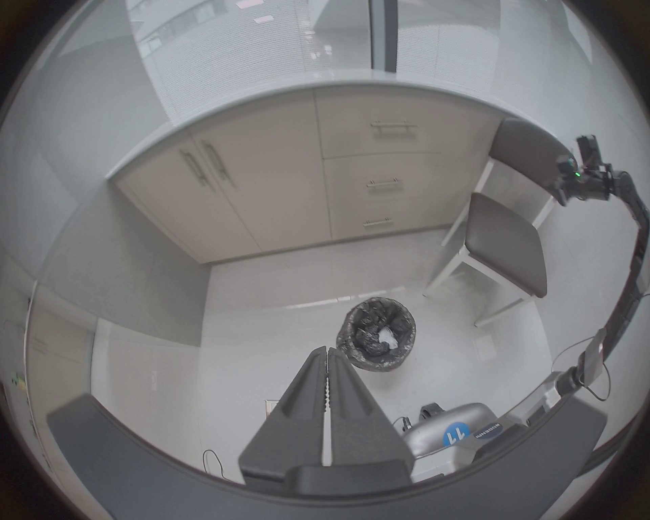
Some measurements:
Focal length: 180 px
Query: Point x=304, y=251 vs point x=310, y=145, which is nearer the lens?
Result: point x=310, y=145
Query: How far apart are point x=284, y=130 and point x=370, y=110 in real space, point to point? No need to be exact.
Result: About 254 mm apart.
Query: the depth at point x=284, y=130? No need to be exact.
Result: Approximately 425 mm.
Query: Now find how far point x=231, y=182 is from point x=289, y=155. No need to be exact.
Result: It's about 225 mm.
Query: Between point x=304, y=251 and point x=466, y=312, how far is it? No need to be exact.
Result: Around 966 mm.
